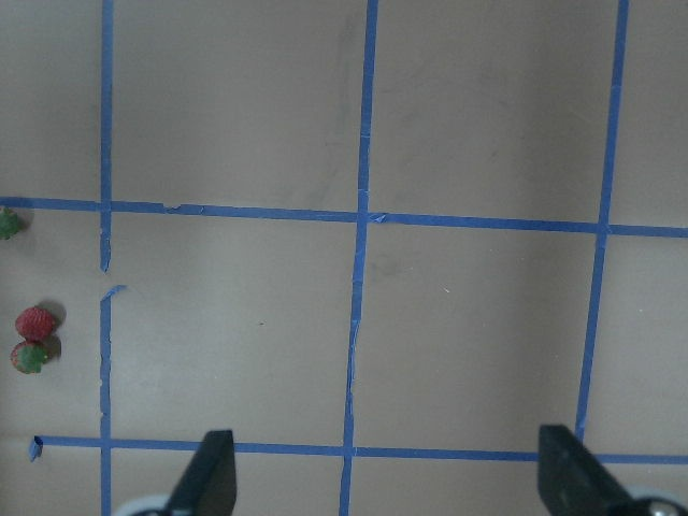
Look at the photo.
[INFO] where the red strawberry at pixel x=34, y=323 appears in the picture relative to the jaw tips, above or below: Above.
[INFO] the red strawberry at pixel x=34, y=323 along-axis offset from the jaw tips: 30 centimetres.
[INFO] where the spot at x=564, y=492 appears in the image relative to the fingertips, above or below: Below.
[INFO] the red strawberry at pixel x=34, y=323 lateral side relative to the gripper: Left.
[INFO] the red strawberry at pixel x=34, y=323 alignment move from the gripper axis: 30 centimetres to the left; 3 centimetres down.
